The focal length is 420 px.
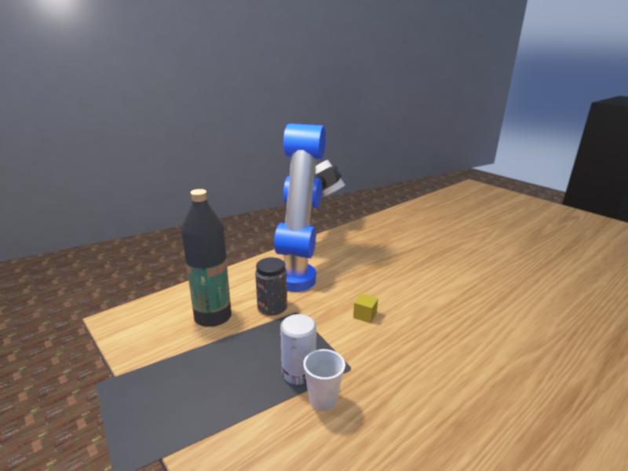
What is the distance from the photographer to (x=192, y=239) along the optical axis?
858mm

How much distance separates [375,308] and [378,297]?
0.286 ft

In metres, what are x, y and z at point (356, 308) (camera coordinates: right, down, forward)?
(0.100, 0.169, 0.973)

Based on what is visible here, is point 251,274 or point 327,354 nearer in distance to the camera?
point 327,354

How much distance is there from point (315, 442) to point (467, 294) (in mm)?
590

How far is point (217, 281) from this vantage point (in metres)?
0.914

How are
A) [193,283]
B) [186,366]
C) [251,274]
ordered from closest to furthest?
[186,366] → [193,283] → [251,274]

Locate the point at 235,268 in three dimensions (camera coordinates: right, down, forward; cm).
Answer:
(-22.3, 9.3, 119.3)

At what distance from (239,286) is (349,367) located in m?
0.398

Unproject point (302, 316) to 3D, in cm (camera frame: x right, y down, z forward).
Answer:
(-2.2, 15.4, 79.2)

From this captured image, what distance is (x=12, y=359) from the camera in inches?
83.29

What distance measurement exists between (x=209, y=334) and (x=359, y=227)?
697 mm

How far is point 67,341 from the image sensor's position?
2242 mm

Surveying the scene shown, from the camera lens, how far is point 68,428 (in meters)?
1.753

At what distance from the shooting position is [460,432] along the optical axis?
2.326 ft

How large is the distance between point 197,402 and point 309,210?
51.3cm

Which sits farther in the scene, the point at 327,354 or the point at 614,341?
the point at 614,341

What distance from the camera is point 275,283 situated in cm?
95.1

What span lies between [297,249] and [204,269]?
0.247 metres

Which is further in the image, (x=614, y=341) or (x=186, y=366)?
(x=614, y=341)

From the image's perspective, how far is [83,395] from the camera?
1912mm

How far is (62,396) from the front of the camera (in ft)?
6.255

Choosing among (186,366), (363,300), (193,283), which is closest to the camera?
(186,366)
